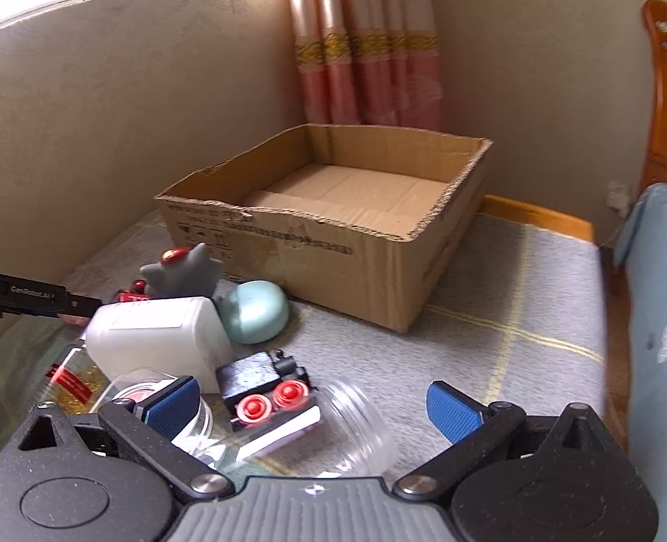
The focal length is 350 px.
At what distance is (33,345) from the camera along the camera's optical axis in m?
0.270

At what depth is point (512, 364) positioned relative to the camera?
0.677 ft

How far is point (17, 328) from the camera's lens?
0.298m

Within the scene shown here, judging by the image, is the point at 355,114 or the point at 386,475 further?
the point at 355,114

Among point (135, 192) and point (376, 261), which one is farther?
point (135, 192)

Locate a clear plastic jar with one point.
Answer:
(355, 430)

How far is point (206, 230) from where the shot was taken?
28.9 centimetres

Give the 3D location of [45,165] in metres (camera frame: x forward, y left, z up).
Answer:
(0.329, 0.366, 0.147)

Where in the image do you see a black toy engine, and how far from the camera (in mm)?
(265, 387), 185 mm

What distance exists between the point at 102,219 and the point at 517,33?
127.5cm

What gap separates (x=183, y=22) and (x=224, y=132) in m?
0.225

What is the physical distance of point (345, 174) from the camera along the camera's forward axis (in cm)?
44.8

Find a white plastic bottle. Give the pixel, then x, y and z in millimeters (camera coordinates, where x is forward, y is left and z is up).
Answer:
[156,335], at (181, 101, -36)

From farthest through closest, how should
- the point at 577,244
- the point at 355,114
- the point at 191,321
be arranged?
the point at 355,114, the point at 577,244, the point at 191,321

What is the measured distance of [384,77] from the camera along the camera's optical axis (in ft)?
2.326

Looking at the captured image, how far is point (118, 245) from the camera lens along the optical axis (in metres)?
0.407

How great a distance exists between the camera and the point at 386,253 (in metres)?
0.202

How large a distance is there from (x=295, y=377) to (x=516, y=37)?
126.7cm

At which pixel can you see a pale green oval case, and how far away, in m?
(255, 311), 0.243 m

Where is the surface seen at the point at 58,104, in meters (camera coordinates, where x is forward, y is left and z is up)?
(0.317, 0.350, 0.229)

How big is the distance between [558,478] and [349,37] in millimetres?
778
